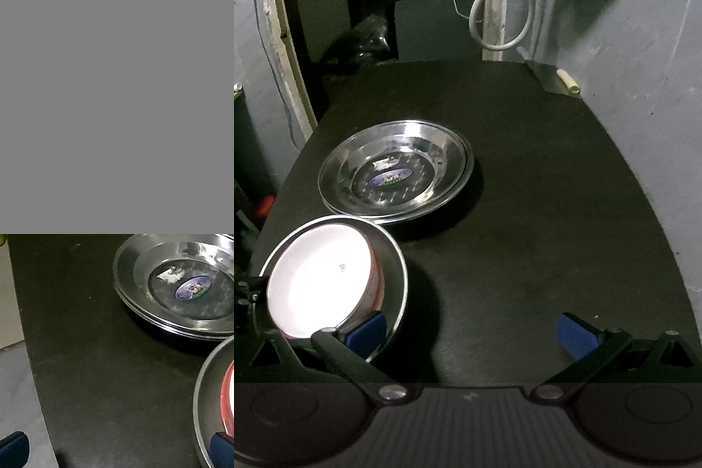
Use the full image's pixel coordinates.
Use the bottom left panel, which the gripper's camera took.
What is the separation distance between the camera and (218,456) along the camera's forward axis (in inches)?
4.76

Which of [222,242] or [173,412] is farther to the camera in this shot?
[222,242]

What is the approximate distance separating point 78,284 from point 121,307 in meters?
0.056

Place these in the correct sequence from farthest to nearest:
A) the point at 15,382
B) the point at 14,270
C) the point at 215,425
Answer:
the point at 15,382, the point at 14,270, the point at 215,425

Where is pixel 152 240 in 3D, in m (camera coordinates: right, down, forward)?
(0.037, -0.115, 0.278)

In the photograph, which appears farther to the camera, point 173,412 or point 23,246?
point 23,246

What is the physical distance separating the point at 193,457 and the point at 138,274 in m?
0.168

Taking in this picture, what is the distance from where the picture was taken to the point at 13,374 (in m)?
1.095

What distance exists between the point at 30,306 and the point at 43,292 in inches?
0.89

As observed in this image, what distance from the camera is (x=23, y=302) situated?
27.5 cm

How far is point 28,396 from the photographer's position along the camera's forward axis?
1.036 m

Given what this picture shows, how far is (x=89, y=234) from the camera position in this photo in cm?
34.0

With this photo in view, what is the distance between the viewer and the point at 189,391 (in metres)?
0.211

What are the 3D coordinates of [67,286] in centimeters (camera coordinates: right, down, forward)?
(-5.1, -6.7, 28.4)

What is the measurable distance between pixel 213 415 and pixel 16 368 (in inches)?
42.40

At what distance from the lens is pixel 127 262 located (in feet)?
0.843

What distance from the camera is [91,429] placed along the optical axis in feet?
0.648
